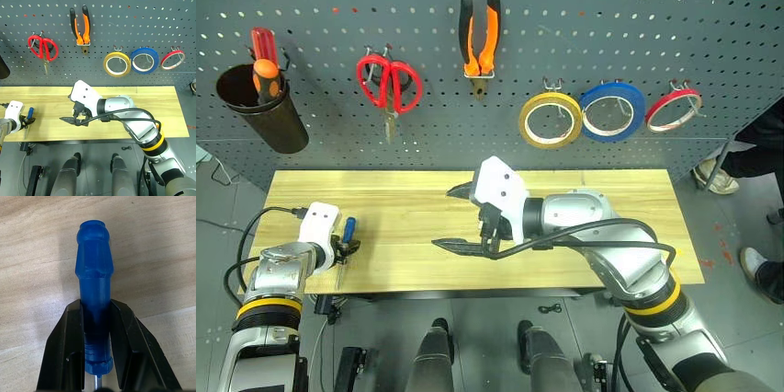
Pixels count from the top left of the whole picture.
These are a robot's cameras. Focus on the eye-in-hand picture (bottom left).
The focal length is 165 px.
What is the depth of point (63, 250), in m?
0.12
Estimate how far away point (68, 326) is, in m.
0.07
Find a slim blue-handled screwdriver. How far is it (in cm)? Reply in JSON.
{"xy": [94, 279], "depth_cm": 8.6}
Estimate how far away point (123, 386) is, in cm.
6.8
